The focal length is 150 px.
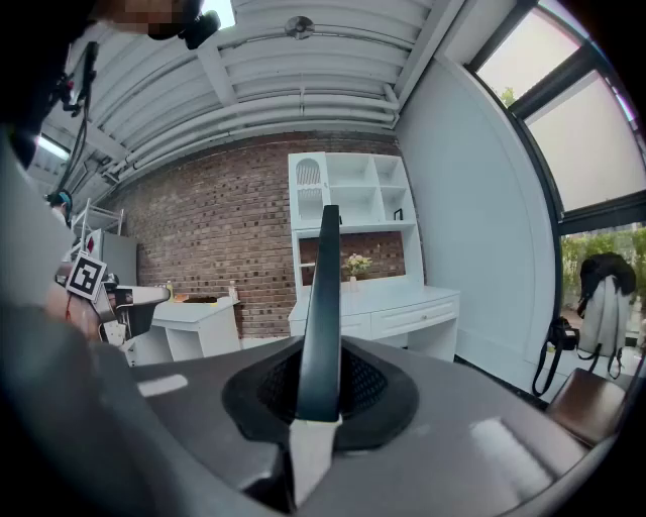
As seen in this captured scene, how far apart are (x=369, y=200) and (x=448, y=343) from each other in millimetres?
1271

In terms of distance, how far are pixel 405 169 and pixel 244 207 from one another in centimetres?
180.3

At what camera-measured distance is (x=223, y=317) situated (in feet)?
3.270

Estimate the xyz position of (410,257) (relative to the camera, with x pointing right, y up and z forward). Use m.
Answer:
(0.777, 0.007, 1.232)

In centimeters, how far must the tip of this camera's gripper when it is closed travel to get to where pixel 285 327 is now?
137.3

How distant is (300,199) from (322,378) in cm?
114.3

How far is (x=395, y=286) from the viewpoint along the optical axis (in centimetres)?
123.0

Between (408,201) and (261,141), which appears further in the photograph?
(261,141)

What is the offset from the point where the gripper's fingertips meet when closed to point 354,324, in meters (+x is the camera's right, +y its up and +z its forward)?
(0.160, -0.259, 0.571)

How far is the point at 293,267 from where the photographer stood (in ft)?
4.407

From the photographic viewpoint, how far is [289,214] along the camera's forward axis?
1.370m

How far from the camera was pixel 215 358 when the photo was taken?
0.196ft

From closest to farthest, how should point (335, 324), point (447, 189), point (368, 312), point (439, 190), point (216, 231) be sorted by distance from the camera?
point (335, 324)
point (368, 312)
point (447, 189)
point (439, 190)
point (216, 231)

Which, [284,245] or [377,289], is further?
[284,245]

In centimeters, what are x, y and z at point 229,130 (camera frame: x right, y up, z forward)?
(-115.0, 158.7, 136.8)

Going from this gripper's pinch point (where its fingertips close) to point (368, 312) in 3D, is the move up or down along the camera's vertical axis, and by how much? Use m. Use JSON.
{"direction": "down", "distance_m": 0.204}

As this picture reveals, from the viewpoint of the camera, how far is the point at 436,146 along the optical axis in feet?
3.203

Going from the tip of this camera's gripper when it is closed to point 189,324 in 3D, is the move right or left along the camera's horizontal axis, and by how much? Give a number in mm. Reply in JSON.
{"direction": "left", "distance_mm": 755}

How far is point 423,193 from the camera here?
128.7cm

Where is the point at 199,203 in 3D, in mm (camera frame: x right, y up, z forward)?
(-1320, 594, 1312)

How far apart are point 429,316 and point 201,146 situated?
279.8 centimetres

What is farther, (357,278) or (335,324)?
(357,278)

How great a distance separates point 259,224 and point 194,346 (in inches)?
44.22

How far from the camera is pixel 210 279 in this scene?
127.3 cm

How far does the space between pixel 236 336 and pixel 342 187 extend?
153.5cm

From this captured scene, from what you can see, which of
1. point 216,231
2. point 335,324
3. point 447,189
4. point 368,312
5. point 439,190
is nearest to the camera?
point 335,324

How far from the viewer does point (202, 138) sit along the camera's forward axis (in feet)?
4.208
